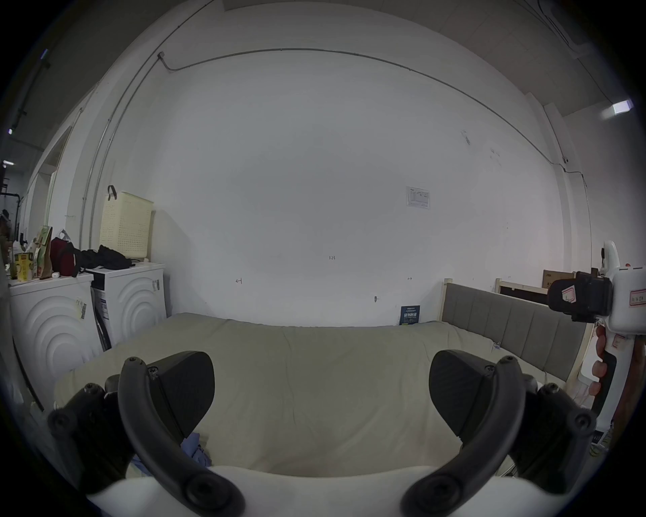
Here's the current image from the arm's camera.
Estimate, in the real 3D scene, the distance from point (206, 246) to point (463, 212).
My estimate is 2128 mm.
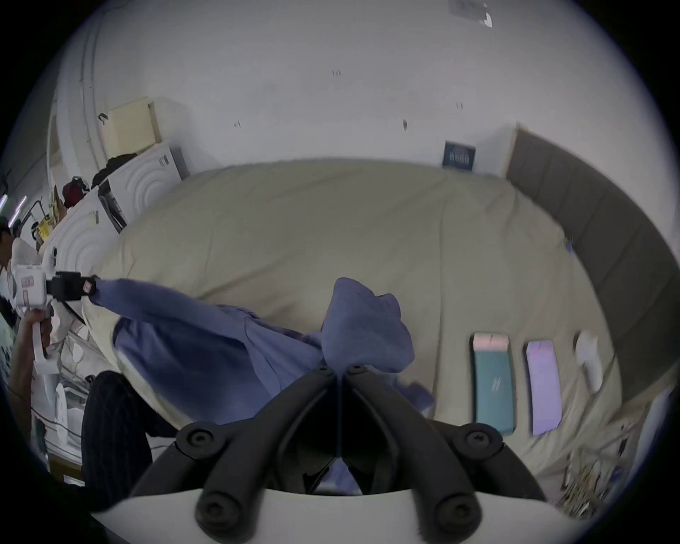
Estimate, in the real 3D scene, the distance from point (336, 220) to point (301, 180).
My estimate is 332 mm.
